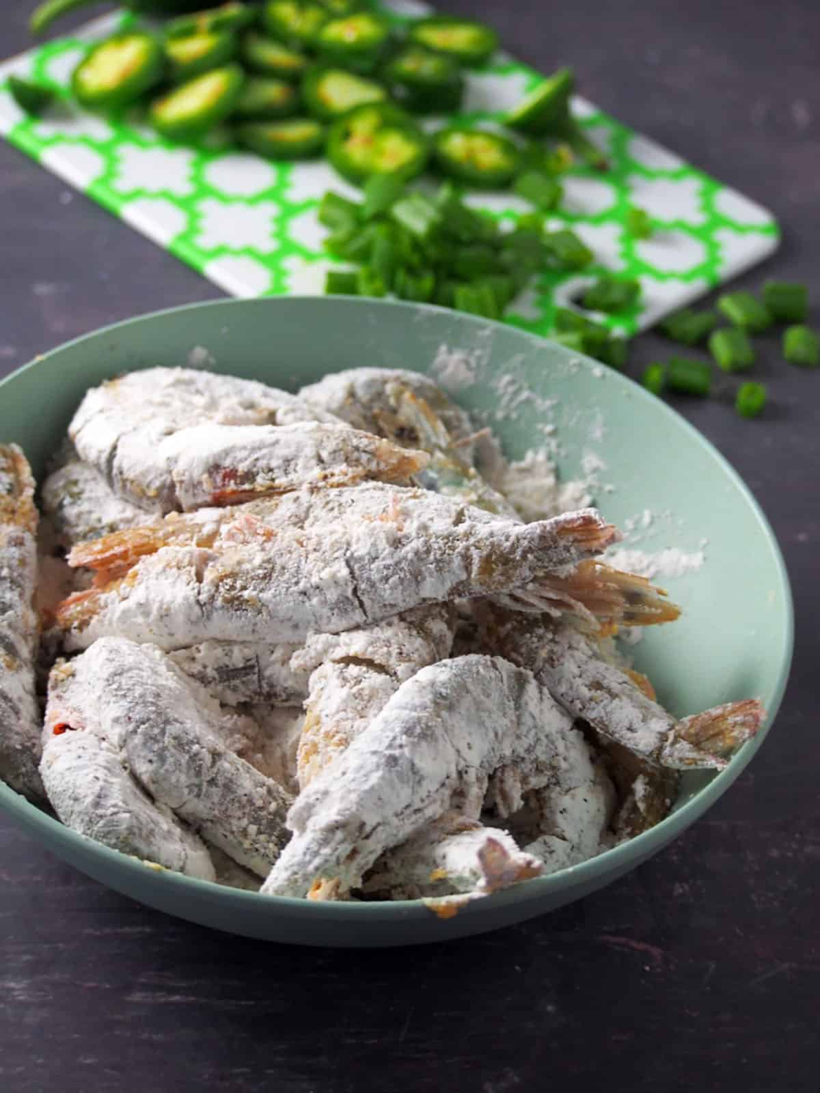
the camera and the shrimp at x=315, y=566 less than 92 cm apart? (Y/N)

Y

